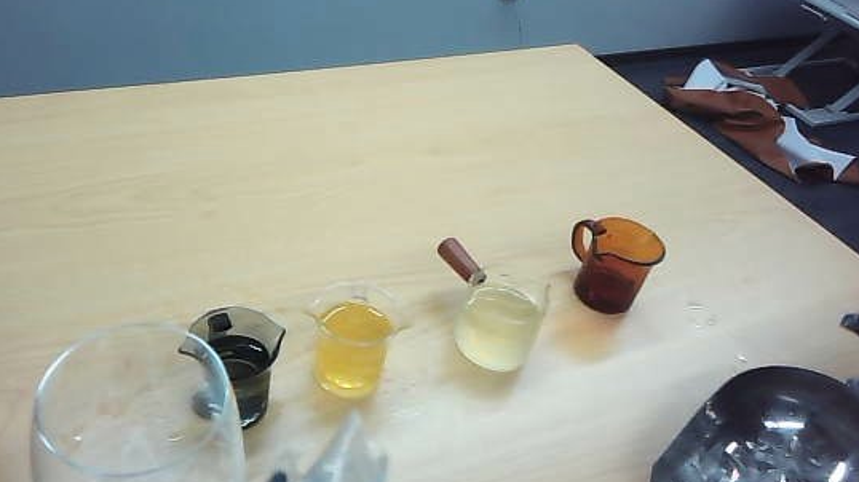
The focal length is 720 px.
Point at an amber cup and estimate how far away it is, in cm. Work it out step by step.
Position in the image: (618, 254)
Opposite edges: (618, 217), (618, 312)
Apparent size = 312 - 217 = 95 px
Actual size ~ 7.9 cm
Distance = focal length * actual size / apparent size = 720 * 7.9 / 95 = 59.9 cm
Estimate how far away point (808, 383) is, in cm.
50.4
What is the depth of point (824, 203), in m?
2.35
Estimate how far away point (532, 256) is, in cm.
65.4
